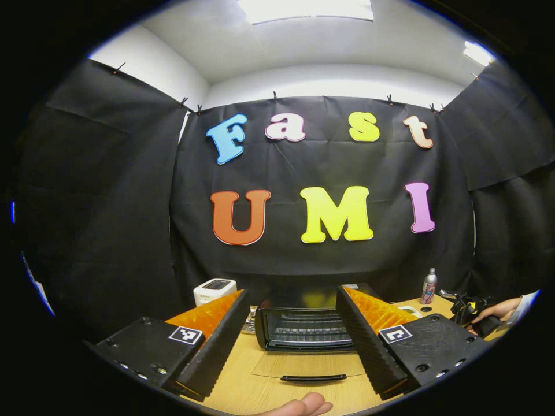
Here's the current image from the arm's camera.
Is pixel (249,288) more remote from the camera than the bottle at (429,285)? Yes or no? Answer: Yes.
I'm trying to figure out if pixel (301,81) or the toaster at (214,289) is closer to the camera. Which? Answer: The toaster at (214,289).
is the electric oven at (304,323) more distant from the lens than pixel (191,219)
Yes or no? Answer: No.
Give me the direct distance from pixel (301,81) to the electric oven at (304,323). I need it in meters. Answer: 1.975 meters.
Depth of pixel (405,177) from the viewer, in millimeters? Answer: 736 millimeters.
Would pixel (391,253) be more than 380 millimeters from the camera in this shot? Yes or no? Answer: Yes.
